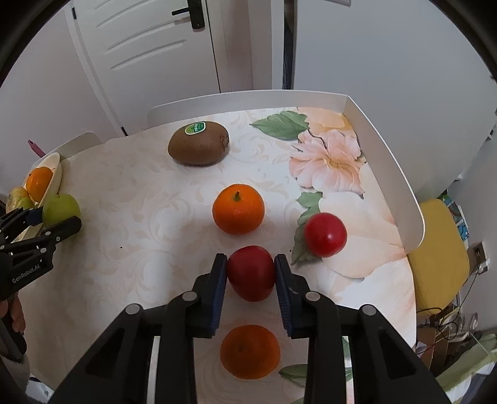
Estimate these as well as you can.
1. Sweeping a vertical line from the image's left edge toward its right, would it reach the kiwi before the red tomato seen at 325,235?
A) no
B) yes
B
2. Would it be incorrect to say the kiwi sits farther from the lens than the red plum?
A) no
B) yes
A
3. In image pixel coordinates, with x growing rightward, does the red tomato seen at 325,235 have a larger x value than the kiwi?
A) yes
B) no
A
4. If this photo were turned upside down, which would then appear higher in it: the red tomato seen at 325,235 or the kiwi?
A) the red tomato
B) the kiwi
A
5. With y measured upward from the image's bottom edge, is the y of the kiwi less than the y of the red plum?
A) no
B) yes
A
